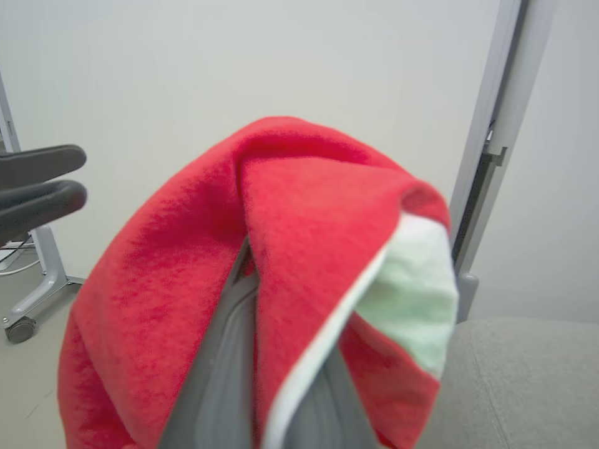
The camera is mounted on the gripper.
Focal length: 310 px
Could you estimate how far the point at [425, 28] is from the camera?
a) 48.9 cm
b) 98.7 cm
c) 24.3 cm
a) 48.9 cm
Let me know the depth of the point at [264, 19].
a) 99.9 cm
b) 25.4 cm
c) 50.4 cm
c) 50.4 cm
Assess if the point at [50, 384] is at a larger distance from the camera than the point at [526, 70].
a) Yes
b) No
a) Yes
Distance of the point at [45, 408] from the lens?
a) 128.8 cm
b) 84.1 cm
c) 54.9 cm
c) 54.9 cm
